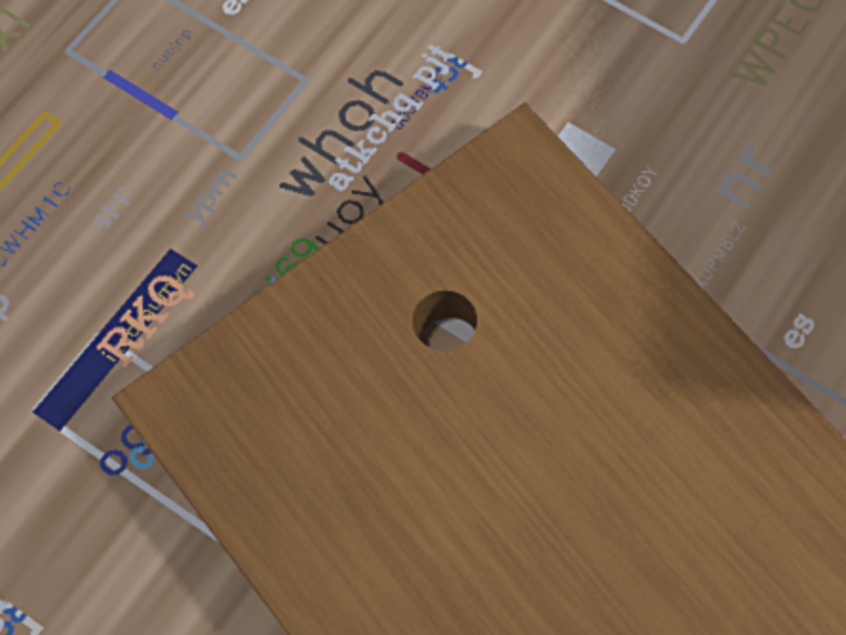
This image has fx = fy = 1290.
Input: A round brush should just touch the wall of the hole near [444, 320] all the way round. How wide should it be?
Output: About 0.5 inches
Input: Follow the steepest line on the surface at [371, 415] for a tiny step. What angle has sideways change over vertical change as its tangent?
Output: About 90°
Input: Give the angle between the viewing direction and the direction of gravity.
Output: About 23°
